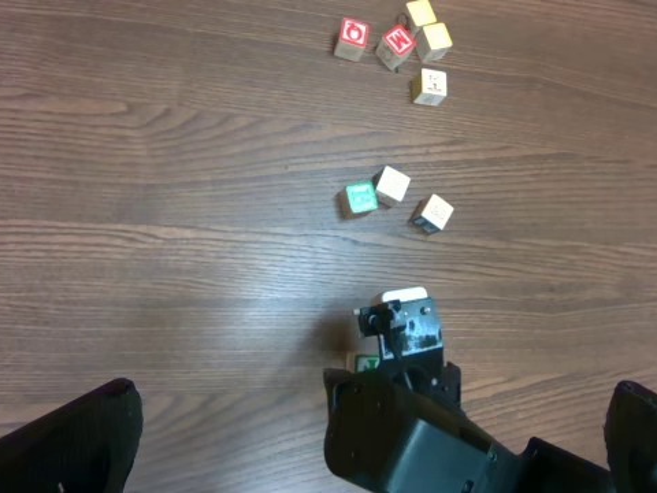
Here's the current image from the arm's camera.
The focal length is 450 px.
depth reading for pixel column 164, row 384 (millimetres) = 426
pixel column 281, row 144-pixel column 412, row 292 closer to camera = pixel column 412, row 292
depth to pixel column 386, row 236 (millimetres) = 494
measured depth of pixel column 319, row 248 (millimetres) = 476
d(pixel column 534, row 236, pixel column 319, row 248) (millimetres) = 273
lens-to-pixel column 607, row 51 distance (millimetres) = 606
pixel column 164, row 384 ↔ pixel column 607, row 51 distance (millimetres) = 712
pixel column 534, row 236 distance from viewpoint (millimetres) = 535
